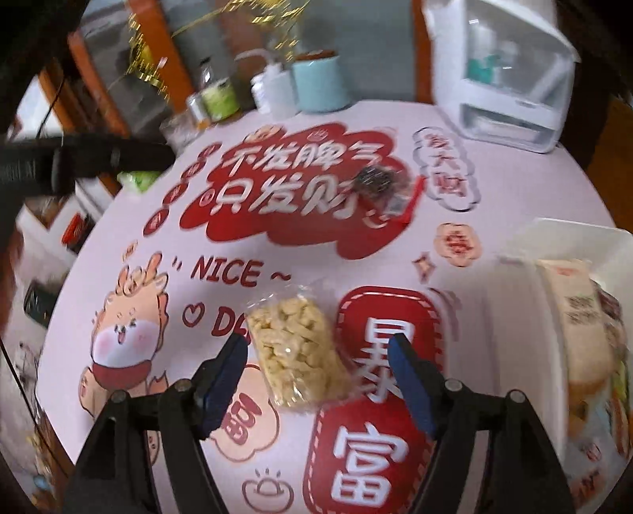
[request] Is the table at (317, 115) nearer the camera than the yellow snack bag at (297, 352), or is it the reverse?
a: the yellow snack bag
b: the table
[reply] a
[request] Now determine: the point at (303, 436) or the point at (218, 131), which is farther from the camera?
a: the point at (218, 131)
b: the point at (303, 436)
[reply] a
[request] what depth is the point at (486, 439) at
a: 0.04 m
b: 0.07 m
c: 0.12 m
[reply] c
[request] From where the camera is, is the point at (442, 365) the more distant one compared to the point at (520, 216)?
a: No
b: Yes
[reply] a
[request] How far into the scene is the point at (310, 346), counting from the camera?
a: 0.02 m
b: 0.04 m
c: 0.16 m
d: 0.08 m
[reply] c
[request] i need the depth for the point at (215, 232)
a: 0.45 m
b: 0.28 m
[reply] b
